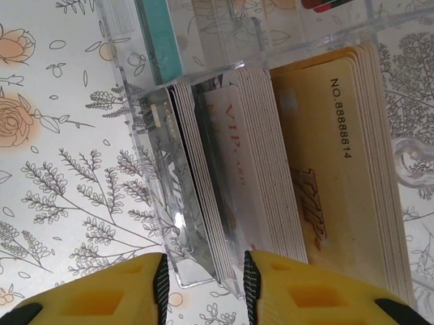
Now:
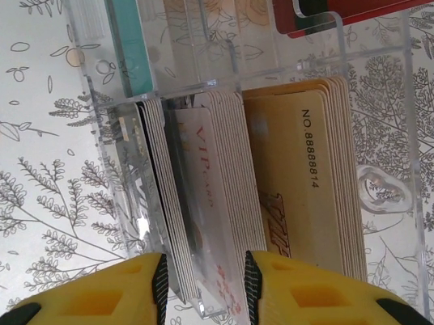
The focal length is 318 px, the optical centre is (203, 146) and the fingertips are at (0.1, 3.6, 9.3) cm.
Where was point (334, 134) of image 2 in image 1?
[365, 102]
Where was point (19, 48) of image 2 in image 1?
[56, 45]
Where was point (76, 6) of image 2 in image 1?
[107, 2]
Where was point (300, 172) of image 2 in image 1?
[332, 144]
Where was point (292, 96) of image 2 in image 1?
[320, 67]
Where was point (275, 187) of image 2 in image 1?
[307, 162]
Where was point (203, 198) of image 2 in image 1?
[235, 176]
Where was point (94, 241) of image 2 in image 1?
[131, 228]
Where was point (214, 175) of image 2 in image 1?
[244, 152]
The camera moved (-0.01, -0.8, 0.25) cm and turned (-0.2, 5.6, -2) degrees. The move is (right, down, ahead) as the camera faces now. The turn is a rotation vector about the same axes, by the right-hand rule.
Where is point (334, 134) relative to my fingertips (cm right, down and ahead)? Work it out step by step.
Same point in image 1: (365, 102)
Lens distortion: small
Without the rotation = (365, 102) rotated by (0.2, -5.6, 2) degrees = (329, 108)
Disparity in y = 108 - 134 = -26 px
Pixels from centre = 108 - 146 = -38 px
Depth = (focal length × move down - pixels from centre × move ahead) / disparity = (318 × (-0.8) - (-38) × 0.25) / (-26) = (-254.4 - (-9.5)) / (-26) = -244.9 / (-26) = 9.4 cm
Right of the camera = (x - centre x) × depth / focal length = (334 - 203) × 9.4 / 318 = 3.9 cm
Down from the camera = (y - centre y) × depth / focal length = (134 - 146) × 9.4 / 318 = -0.4 cm
From the fingertips = (right, down, depth) - fingertips = (3.9, -0.4, 9.4) - (0.1, 3.6, 9.3) = (3.8, -4.0, 0.1) cm
Is that point where the fingertips would close? no
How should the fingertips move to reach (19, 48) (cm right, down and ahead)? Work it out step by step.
Same point in image 1: (56, 45)
Lens distortion: small
Without the rotation = (56, 45) rotated by (0.2, -5.6, 2) degrees = (20, 33)
Disparity in y = 33 - 48 = -15 px
Pixels from centre = 33 - 146 = -113 px
Depth = (focal length × move down - pixels from centre × move ahead) / disparity = (318 × (-0.8) - (-113) × 0.25) / (-15) = (-254.4 - (-28.25)) / (-15) = -226.15 / (-15) = 15.1 cm
Right of the camera ≈ -8.9 cm
Down from the camera ≈ -4.7 cm
From the fingertips = (right, down, depth) - fingertips = (-8.9, -4.7, 15.1) - (0.1, 3.6, 9.3) = (-9.0, -8.3, 5.8) cm
Is that point where the fingertips would close? no
